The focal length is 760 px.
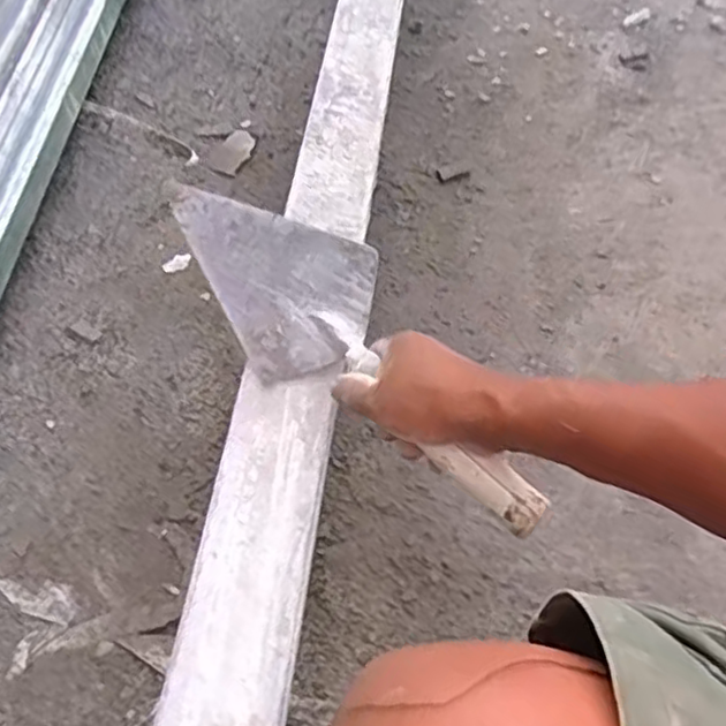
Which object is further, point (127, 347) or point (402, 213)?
point (402, 213)

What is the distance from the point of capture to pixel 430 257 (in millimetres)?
951

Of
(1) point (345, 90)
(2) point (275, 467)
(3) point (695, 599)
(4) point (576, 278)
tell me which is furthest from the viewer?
(4) point (576, 278)

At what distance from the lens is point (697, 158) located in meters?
1.022

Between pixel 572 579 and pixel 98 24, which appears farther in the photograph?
pixel 98 24

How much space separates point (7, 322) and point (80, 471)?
219mm

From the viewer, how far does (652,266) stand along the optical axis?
93.2cm

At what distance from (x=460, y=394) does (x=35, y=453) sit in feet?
1.652

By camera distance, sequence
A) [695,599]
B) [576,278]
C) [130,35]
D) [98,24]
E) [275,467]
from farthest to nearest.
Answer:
[130,35], [98,24], [576,278], [695,599], [275,467]

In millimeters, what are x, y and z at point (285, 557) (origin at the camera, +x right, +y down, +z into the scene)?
(-53, 132, 518)

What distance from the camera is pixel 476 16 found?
4.018 ft

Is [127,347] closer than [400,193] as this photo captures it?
Yes

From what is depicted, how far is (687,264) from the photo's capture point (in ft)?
3.064

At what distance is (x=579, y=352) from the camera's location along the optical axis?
0.870 meters

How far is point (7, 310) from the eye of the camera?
871 mm

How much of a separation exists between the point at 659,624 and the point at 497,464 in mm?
207

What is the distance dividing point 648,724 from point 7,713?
0.578m

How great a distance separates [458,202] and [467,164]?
0.070 metres

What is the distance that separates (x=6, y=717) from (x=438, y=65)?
1001 mm

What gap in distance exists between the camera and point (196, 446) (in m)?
0.800

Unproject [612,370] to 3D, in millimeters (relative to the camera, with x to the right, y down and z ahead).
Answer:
(279, 8, 853)

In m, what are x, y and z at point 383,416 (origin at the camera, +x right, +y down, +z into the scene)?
(0.013, 0.035, 0.494)

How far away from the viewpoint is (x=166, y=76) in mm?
1140
